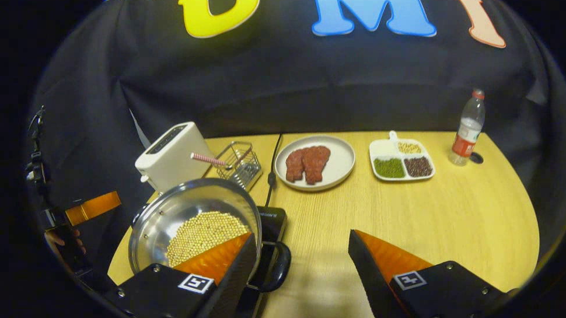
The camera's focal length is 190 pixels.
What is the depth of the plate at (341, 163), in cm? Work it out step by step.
Physical size ≈ 20.5 cm
Edges: (275, 163), (354, 163)
Size in pixels = 354 - 275 = 79 px
Distance = focal length * physical size / size in pixels = 190 * 20.5 / 79 = 49.3 cm
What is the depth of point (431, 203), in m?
0.313
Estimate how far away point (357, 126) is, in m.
0.570
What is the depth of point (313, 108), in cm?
55.6
